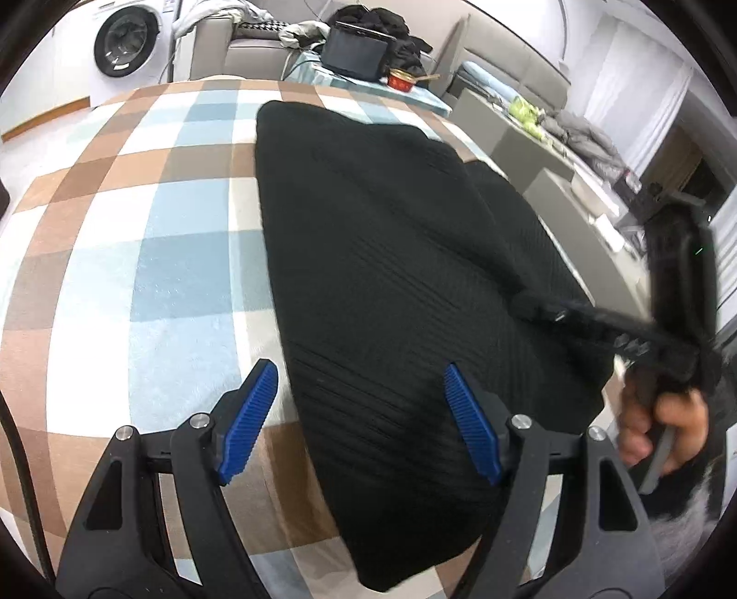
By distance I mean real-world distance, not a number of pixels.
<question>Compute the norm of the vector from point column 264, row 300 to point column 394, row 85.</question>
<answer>1278 mm</answer>
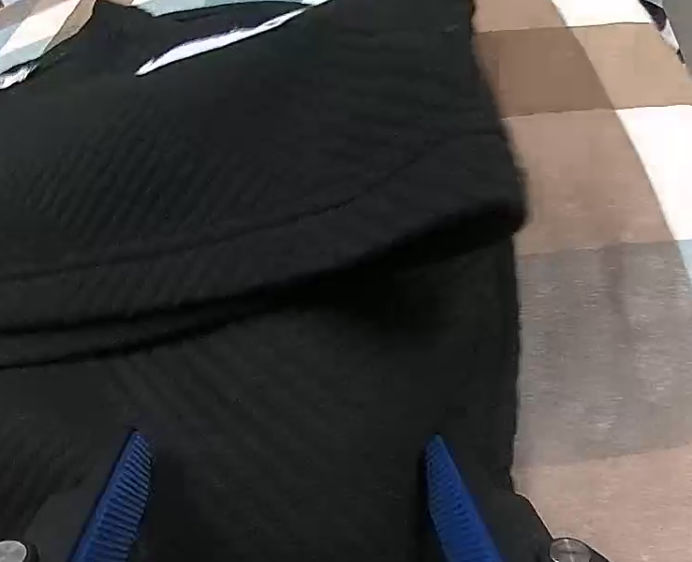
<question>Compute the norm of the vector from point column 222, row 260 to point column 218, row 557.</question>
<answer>82 mm</answer>
